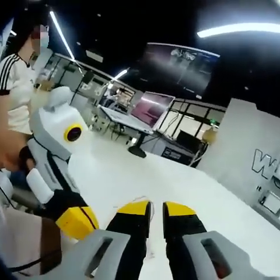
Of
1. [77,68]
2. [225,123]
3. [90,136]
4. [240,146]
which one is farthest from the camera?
[77,68]

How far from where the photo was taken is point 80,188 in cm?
22.9

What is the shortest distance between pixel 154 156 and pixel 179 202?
0.444 metres

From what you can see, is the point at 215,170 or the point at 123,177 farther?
the point at 215,170

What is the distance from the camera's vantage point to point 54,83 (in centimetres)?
456.0

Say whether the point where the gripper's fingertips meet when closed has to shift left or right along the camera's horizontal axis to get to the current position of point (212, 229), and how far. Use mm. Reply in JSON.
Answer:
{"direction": "right", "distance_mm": 184}

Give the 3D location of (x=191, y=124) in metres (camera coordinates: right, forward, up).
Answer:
(1.811, 4.136, 0.567)

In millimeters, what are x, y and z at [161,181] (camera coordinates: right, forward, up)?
(84, 460, -163)

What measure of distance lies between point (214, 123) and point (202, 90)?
3.391m

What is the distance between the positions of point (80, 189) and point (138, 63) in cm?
90.5

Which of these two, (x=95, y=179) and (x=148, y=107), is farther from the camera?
(x=148, y=107)

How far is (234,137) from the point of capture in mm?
2171

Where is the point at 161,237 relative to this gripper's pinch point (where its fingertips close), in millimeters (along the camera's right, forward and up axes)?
(12, 61, -130)

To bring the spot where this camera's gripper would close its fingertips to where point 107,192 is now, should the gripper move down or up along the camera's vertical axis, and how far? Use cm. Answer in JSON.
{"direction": "down", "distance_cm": 5.9}

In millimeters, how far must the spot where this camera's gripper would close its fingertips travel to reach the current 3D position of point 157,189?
283

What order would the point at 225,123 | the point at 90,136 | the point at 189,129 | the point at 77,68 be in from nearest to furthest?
the point at 90,136 → the point at 225,123 → the point at 189,129 → the point at 77,68

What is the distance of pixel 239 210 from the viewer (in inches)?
17.89

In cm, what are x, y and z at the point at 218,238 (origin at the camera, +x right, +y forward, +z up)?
(4.0, 3.9, -5.2)

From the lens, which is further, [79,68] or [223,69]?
[79,68]

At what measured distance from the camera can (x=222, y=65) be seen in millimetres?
1726

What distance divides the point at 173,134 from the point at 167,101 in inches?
163.27

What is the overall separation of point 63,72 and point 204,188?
6.881 meters

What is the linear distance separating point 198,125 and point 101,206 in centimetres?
424.3

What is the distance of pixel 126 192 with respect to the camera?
0.968 ft

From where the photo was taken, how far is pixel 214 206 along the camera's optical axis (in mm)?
415

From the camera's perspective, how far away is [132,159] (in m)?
0.549

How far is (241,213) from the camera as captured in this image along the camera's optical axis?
423 mm
